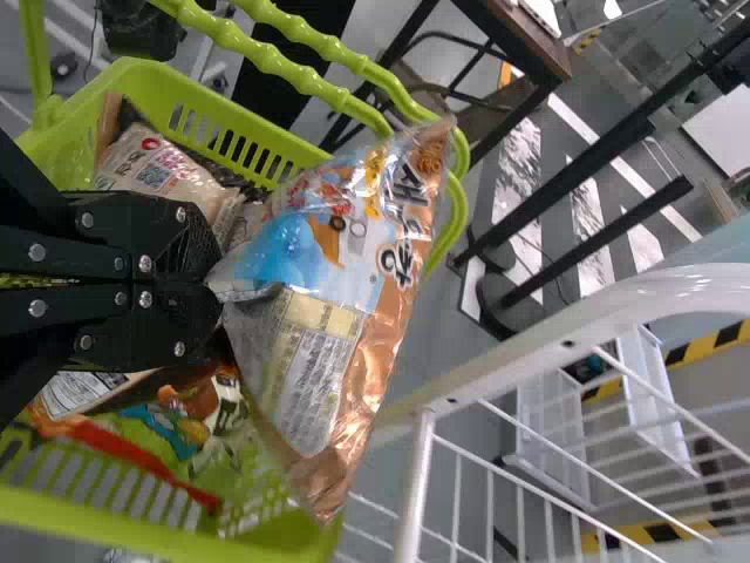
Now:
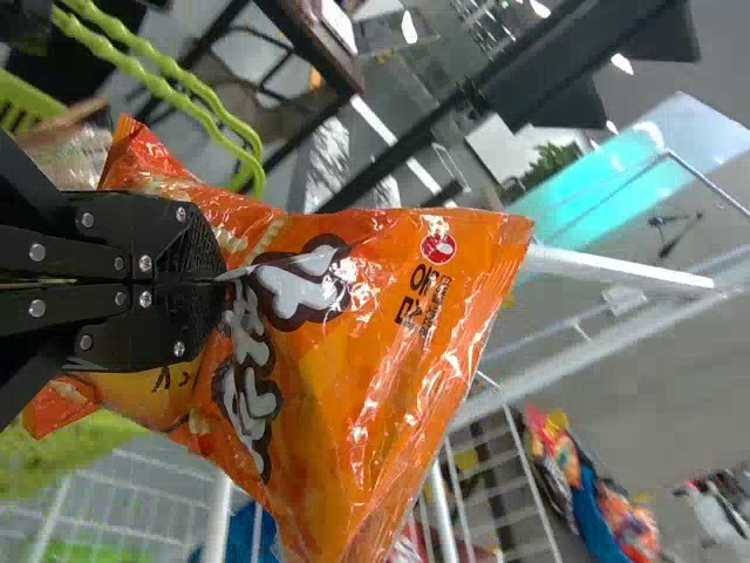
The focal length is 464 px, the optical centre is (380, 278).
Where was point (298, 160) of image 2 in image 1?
[485, 164]
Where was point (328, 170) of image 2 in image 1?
[518, 173]
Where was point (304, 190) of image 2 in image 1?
[492, 196]
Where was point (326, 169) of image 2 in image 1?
[515, 172]
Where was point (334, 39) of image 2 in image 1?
[534, 22]
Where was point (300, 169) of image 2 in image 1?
[488, 174]
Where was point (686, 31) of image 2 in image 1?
out of view
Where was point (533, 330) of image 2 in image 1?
out of view
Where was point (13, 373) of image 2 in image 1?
on the gripper
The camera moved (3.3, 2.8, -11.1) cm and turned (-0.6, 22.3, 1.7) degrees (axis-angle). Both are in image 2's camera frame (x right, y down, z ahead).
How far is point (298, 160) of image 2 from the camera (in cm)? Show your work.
Match in image 1: (485, 164)
Lens distortion: small
Without the rotation = (485, 164) rotated by (0.6, -22.3, -1.7) degrees = (299, 160)
Shift in x = 299 - 298 = 1 px, too small to triangulate
Estimated depth ≈ 298.2 cm
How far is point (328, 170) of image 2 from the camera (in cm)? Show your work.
Match in image 1: (518, 173)
Lens distortion: small
Without the rotation = (518, 173) rotated by (0.6, -22.3, -1.7) degrees = (330, 170)
Shift in x = 330 - 328 = 2 px, too small to triangulate
Estimated depth ≈ 329.8 cm
